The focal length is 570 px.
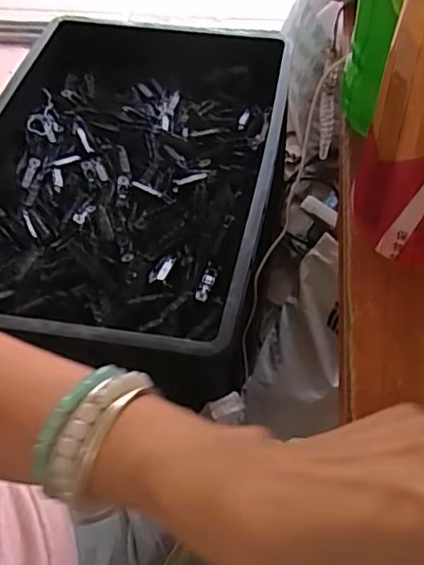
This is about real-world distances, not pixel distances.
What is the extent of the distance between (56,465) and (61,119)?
0.784 meters

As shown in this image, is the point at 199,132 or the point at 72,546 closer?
the point at 72,546

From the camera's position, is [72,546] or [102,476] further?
[72,546]

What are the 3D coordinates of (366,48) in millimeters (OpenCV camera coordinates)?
(90, -136, 330)

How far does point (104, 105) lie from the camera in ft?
3.076

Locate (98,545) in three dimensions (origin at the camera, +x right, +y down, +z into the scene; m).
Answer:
(-0.066, 0.156, 0.343)

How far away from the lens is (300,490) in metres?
0.178

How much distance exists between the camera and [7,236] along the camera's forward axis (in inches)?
31.45

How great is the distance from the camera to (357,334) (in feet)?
0.939

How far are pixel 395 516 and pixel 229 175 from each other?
70.6 cm

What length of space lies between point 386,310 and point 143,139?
0.646 m

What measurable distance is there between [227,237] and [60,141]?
0.323m

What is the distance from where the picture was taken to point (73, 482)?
228 millimetres

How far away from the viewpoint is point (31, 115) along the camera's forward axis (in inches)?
37.00

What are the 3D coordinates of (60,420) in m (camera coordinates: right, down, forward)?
(-0.060, 0.055, 0.234)

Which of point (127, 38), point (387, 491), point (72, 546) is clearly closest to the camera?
point (387, 491)

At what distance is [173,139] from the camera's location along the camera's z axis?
875mm

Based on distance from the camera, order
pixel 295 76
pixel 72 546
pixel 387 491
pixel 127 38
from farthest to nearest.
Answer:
1. pixel 295 76
2. pixel 127 38
3. pixel 72 546
4. pixel 387 491

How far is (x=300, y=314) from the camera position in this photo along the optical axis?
82.3 cm

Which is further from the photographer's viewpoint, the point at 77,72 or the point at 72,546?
the point at 77,72

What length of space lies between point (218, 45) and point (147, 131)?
19.7 cm

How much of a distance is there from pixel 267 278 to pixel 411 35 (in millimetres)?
855

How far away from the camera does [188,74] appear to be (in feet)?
3.240
